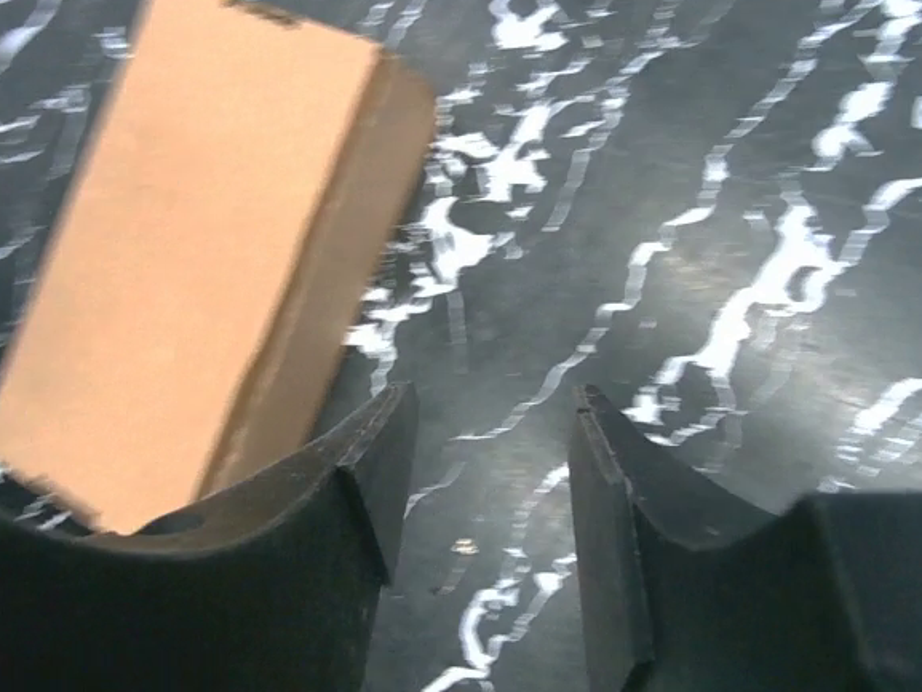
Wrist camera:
Is the cardboard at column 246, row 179 located on the left relative to the gripper in this image?
Yes
Moving forward 4 centimeters along where it's aimed, does the hand stay short of the cardboard?
Yes
